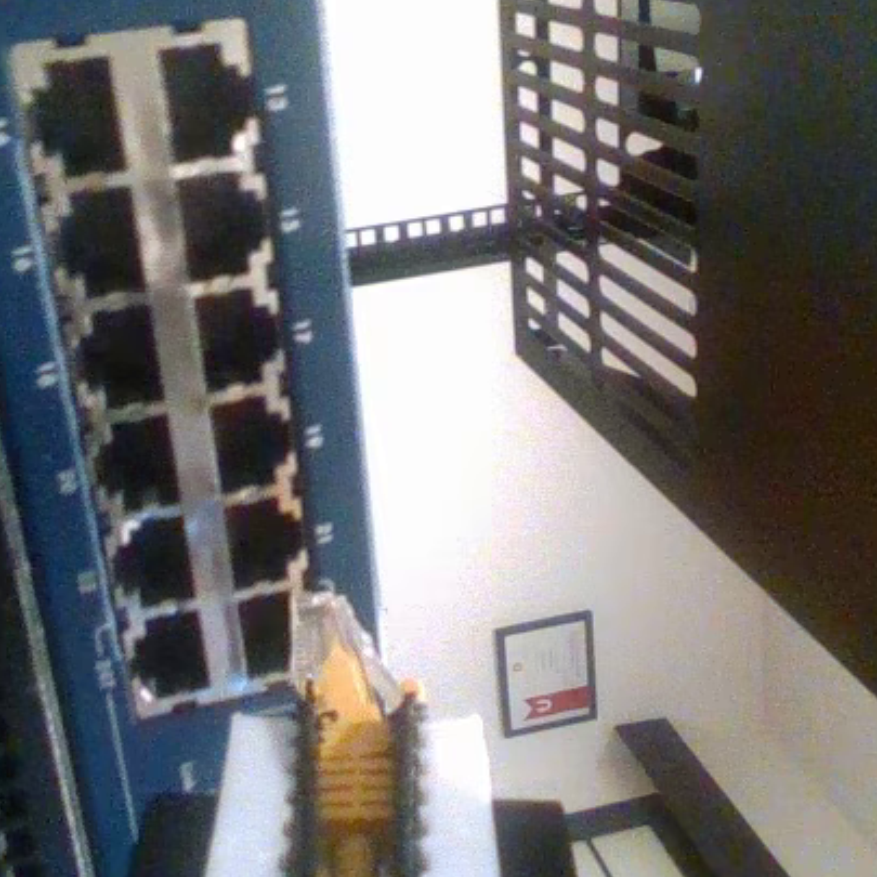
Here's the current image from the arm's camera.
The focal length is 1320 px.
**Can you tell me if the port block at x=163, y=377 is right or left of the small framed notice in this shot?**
left

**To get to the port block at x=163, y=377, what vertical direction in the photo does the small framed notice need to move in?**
up

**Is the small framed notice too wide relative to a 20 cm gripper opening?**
Yes.

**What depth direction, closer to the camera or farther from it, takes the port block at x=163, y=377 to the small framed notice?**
farther

